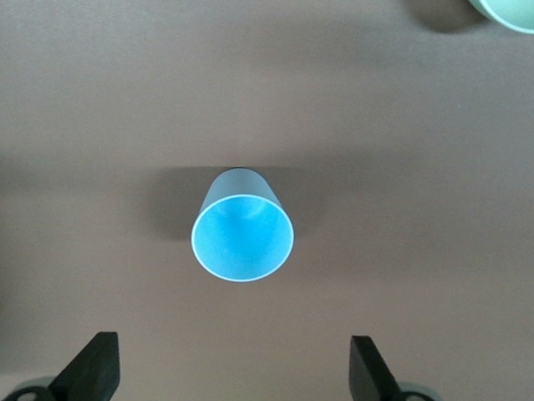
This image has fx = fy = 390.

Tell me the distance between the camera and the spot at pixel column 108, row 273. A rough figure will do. ~39 centimetres
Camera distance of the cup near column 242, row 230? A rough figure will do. ~37 centimetres
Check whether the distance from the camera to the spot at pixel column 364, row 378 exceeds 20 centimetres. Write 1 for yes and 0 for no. 0
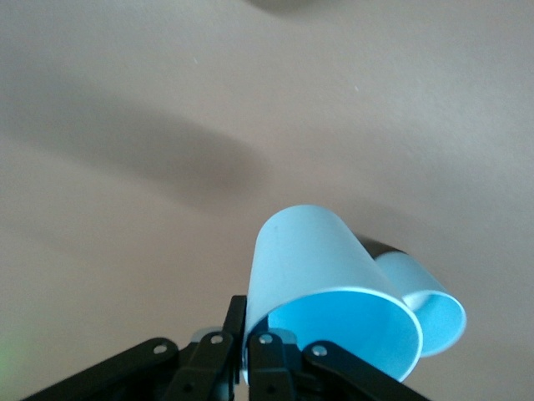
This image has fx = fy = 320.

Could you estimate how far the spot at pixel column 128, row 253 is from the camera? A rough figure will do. ~36 centimetres
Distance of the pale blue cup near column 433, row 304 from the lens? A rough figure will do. ~33 centimetres
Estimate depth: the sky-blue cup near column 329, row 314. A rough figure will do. ~19 centimetres
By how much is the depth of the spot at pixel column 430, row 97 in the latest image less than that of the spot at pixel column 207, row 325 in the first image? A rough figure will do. 15 centimetres
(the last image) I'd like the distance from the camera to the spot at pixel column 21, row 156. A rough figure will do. ~32 centimetres
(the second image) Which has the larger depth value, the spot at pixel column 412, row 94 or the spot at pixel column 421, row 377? the spot at pixel column 421, row 377
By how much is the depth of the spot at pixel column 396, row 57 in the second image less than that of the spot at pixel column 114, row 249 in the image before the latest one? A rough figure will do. 11 centimetres
